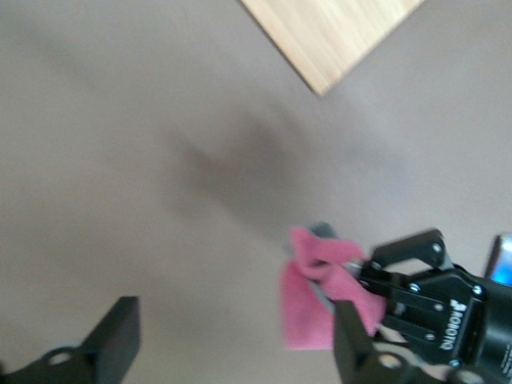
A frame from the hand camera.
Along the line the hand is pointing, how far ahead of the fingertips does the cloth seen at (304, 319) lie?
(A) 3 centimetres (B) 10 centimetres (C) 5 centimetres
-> (B)
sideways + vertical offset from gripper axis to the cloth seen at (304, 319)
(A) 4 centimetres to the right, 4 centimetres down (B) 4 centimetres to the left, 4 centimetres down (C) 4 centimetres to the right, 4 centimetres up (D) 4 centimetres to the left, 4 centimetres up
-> (A)
